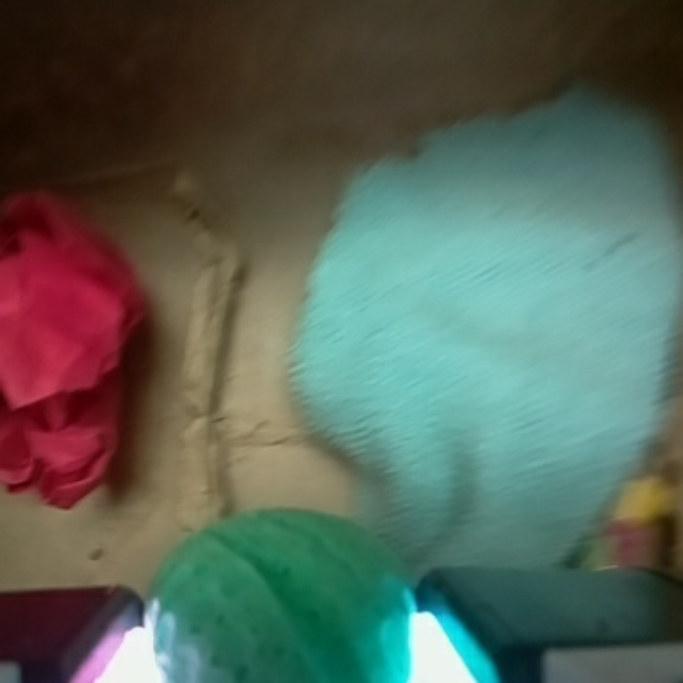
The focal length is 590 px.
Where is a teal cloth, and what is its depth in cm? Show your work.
Pixel: (501, 279)
Opposite edges: (309, 290), (670, 365)
Apparent size = sqrt((670 - 309)^2 + (365 - 290)^2) = 369 px
Real size ≈ 6.5 cm
Distance = focal length * real size / apparent size = 590 * 6.5 / 369 = 10.4 cm
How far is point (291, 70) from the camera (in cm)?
12.9
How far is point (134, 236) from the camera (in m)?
0.140
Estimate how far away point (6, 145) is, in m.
0.135
